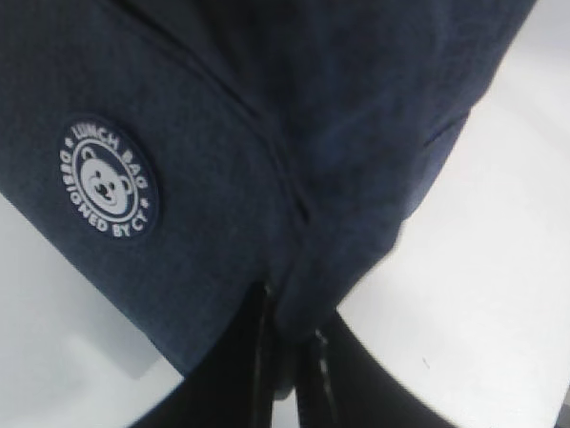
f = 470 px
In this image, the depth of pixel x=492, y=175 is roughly 28.9 cm.
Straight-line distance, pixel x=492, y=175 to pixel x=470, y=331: 9.4 cm.
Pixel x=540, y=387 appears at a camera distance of 26.2 cm.
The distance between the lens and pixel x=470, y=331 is 26.2 cm.
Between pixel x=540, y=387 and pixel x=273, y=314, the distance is 22.7 cm.
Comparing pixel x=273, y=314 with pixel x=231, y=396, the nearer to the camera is pixel x=231, y=396.
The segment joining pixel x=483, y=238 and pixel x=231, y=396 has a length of 24.1 cm.
